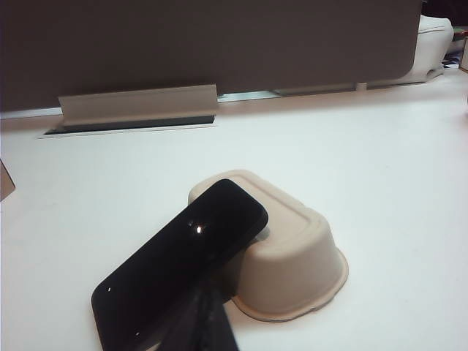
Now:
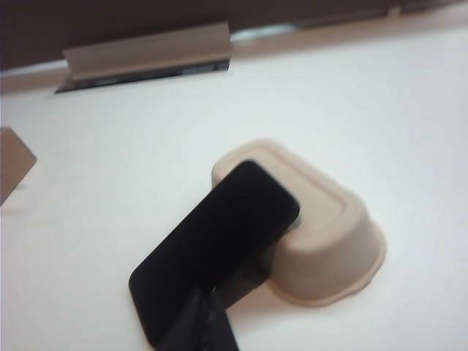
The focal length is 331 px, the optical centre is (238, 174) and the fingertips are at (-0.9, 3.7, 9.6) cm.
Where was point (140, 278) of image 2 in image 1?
[104, 291]
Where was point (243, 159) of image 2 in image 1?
[219, 179]
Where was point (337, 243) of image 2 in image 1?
[301, 251]
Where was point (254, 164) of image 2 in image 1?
[229, 180]
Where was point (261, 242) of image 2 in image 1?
[230, 248]
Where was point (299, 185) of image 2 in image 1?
[269, 205]
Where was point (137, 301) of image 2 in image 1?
[99, 316]
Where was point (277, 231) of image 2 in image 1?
[247, 237]
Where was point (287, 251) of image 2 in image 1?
[253, 258]
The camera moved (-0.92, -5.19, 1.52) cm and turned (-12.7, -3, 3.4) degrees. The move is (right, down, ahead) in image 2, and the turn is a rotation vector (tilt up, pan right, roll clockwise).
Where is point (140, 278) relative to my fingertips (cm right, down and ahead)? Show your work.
Match in image 1: (104, 291)
Lens distortion: small
Corrected for the turn = (104, 291) rotated by (12.7, 3, -3.4) degrees = (135, 218)
Shift in y = 218 - 278 = -60 px
Pixels from centre = 218 - 174 = 44 px
Depth = (focal length * move down - pixels from centre * move ahead) / shift = (331 * (-5.19) - 44 * 1.52) / (-60) = (-1717.89 - 66.88) / (-60) = -1784.77 / (-60) = 29.7 cm
Right of the camera = (x - centre x) * depth / focal length = (140 - 238) * 29.7 / 331 = -8.8 cm
Down from the camera = (y - centre y) * depth / focal length = (278 - 174) * 29.7 / 331 = 9.3 cm
From the fingertips = (right, down, depth) - fingertips = (-8.8, 9.3, 29.7) - (-0.9, 3.7, 9.6) = (-7.9, 5.6, 20.1) cm
Between the fingers? no
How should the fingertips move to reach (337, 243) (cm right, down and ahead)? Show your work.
Match in image 1: (301, 251)
Lens distortion: small
Corrected for the turn = (301, 251) rotated by (12.7, 3, -3.4) degrees = (320, 172)
Shift in y = 172 - 243 = -71 px
Pixels from centre = 172 - 174 = -2 px
Depth = (focal length * move down - pixels from centre * move ahead) / shift = (331 * (-5.19) - (-2) * 1.52) / (-71) = (-1717.89 - (-3.04)) / (-71) = -1714.85 / (-71) = 24.2 cm
Right of the camera = (x - centre x) * depth / focal length = (337 - 238) * 24.2 / 331 = 7.2 cm
Down from the camera = (y - centre y) * depth / focal length = (243 - 174) * 24.2 / 331 = 5.0 cm
From the fingertips = (right, down, depth) - fingertips = (7.2, 5.0, 24.2) - (-0.9, 3.7, 9.6) = (8.1, 1.3, 14.6) cm
Between the fingers? no
